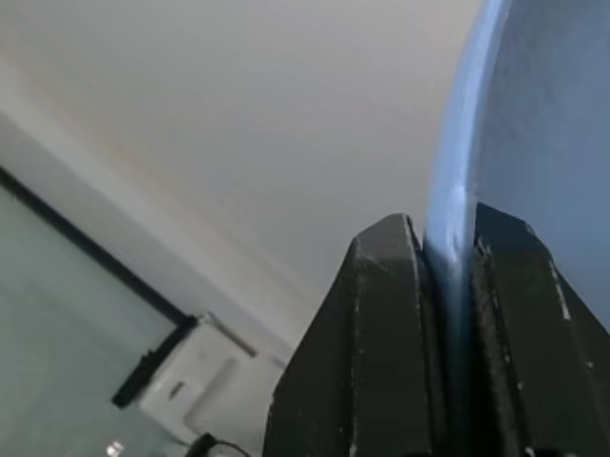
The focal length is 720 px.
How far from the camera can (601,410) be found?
0.063 meters

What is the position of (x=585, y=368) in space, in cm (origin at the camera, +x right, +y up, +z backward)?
(2.6, -1.3, -6.5)

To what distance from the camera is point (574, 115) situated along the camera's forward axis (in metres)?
0.127

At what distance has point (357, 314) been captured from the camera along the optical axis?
71mm

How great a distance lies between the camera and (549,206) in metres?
0.120

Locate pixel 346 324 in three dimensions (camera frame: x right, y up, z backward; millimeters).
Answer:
(4, -9, -72)

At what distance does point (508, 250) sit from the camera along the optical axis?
77 mm

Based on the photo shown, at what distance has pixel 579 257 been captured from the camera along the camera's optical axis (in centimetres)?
12.3

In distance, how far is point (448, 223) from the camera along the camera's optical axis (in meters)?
0.079

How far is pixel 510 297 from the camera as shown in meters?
0.071

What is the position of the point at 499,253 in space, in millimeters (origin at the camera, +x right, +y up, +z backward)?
(21, -3, -76)

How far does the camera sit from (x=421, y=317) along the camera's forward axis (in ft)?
0.231
